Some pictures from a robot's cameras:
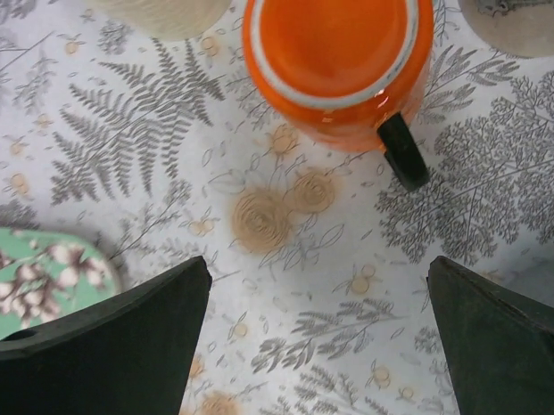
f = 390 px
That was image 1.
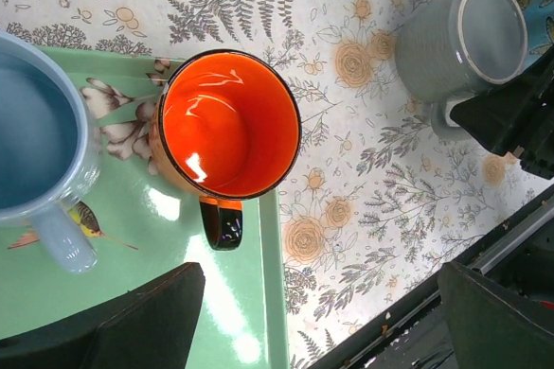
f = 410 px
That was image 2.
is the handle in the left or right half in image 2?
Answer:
Left.
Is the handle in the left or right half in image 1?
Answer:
Right.
